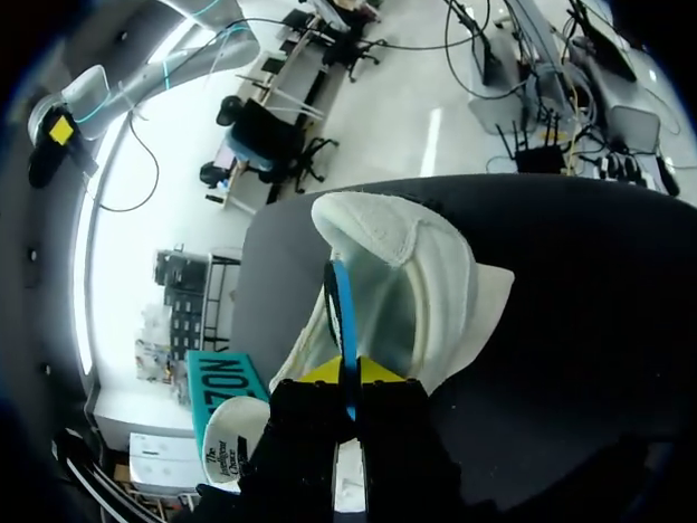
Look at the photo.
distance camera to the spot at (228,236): 2.7 metres
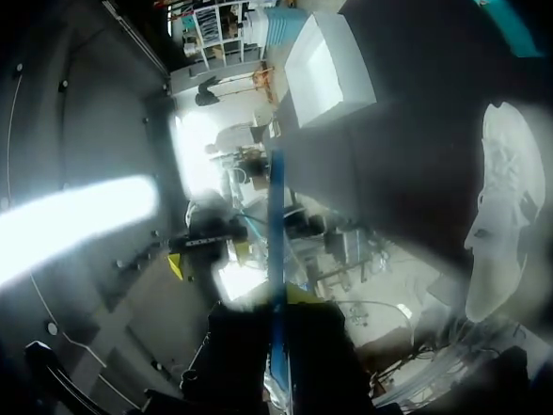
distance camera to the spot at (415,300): 1.3 metres
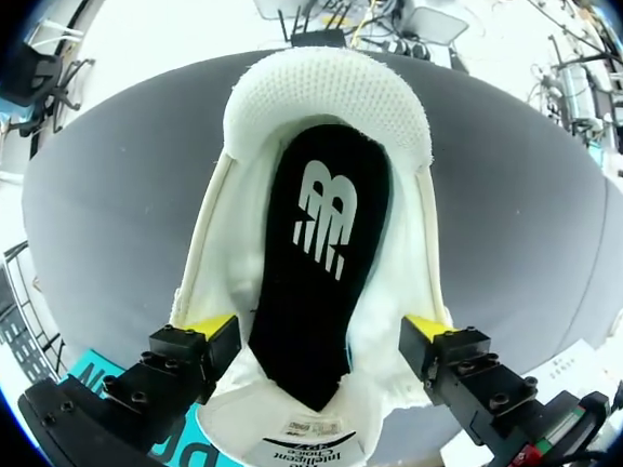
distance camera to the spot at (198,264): 0.1 metres
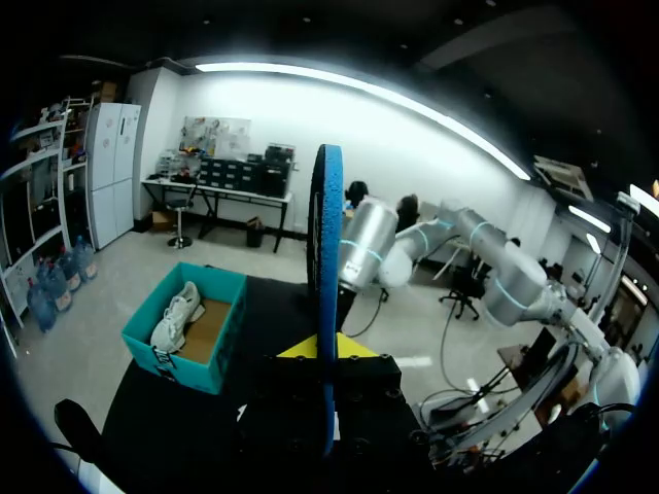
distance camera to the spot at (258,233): 2.9 metres
